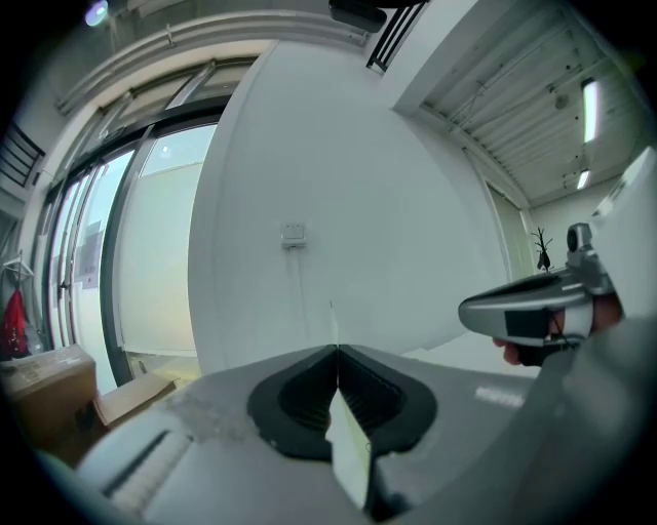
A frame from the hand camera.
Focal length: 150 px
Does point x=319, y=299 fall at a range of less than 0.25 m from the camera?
no

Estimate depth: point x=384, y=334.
approximately 0.57 m

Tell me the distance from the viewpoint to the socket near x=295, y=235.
approximately 0.51 m

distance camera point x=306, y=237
approximately 0.55 m

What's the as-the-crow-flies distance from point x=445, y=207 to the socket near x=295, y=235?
approximately 0.92 m

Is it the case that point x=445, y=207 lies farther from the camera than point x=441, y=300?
yes

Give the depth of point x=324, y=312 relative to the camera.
approximately 0.52 m

